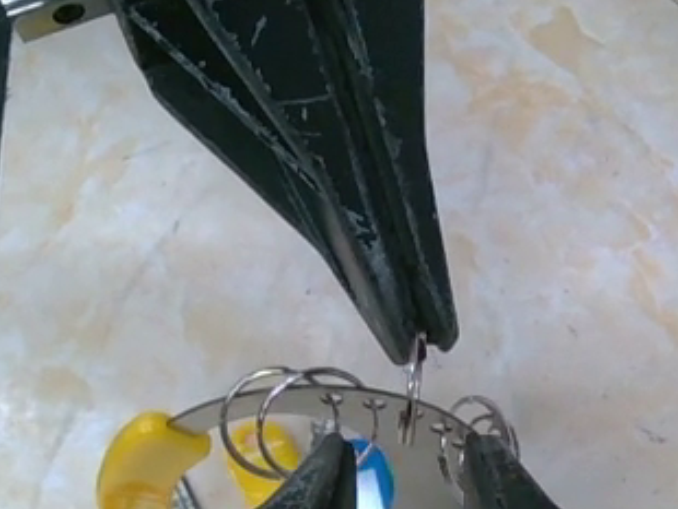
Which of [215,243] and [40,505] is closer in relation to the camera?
[40,505]

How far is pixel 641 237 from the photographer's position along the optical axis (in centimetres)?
32.6

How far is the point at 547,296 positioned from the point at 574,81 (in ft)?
0.361

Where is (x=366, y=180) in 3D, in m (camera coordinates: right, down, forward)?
(0.005, -0.012, 0.140)

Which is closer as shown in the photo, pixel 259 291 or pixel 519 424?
pixel 519 424

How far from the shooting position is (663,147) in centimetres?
35.0

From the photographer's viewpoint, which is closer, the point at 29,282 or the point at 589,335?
the point at 589,335

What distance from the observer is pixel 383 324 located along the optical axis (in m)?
0.155

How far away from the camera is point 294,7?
0.125 meters

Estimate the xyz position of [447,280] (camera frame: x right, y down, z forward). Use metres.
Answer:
(0.019, 0.005, 0.152)

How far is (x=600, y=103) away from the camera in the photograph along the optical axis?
364 mm

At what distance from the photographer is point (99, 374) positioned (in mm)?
310

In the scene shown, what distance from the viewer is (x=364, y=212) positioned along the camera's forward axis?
0.464ft

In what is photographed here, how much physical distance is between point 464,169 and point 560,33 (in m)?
0.090

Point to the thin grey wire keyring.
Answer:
[311, 383]

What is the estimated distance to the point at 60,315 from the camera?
1.063 feet

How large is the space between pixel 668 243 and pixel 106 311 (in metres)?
0.214

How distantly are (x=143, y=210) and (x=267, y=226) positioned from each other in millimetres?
50
